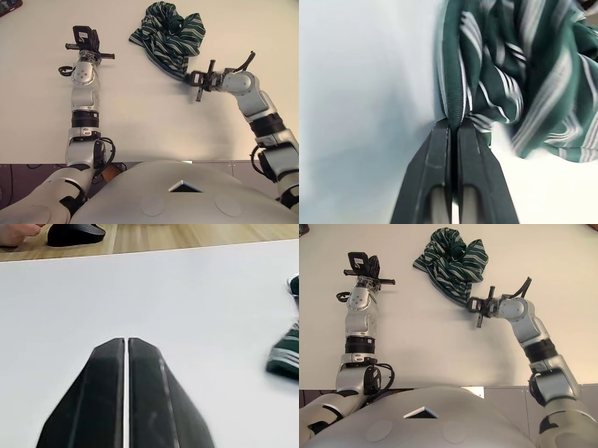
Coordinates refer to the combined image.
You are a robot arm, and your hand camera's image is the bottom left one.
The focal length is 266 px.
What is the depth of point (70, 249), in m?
0.420
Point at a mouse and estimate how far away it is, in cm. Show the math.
Location: (77, 232)
Edges: (48, 233), (101, 228)
Size in pixels = sqrt((101 - 48)^2 + (233 - 228)^2) = 53 px
Physical size ≈ 8.8 cm
Distance from the camera = focal length * physical size / size in pixels = 266 * 8.8 / 53 = 44.2 cm
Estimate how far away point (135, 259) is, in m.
0.334
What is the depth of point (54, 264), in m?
0.351
